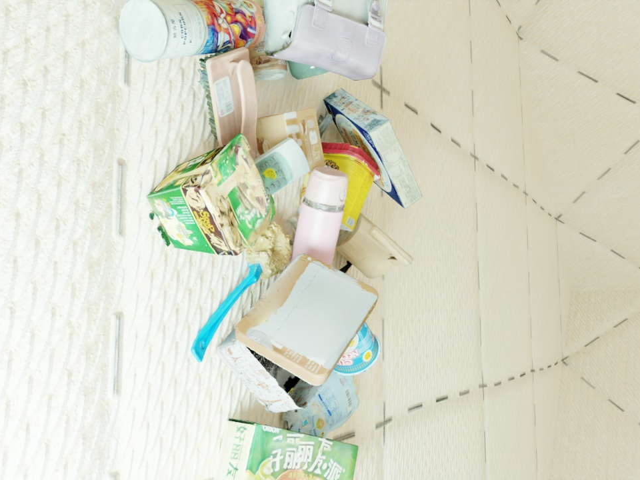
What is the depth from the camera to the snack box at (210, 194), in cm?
74.7
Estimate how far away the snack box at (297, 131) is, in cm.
92.5
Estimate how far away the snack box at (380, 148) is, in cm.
109.9
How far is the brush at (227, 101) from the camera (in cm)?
80.5
